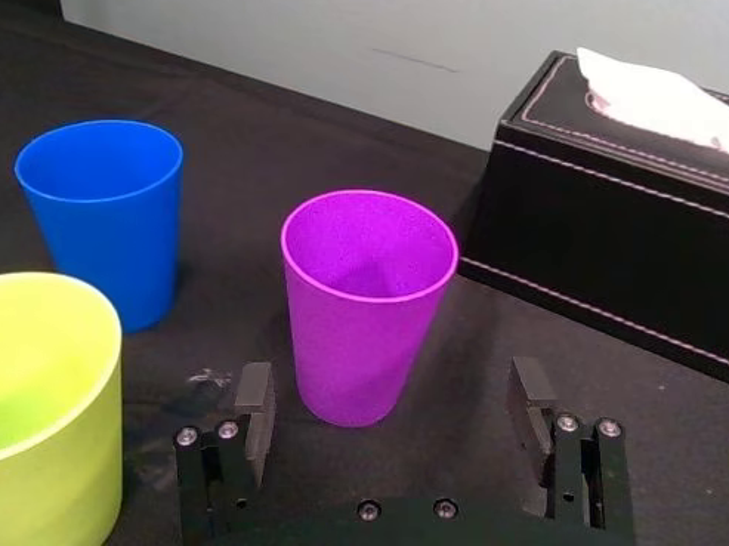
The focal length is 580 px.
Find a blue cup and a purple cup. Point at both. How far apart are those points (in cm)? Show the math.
Blue cup: pixel (101, 182), depth ≈ 27.3 cm
Purple cup: pixel (370, 258), depth ≈ 25.1 cm
Difference across the image ≈ 13.0 cm
Depth difference = 27.3 - 25.1 = 2.2 cm
Straight-line distance = √(difference across the image² + depth difference²) = √(13.0² + 2.2²) = 13.2 cm
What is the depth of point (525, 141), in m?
0.269
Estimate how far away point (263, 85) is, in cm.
49.9
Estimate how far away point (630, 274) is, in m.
0.277
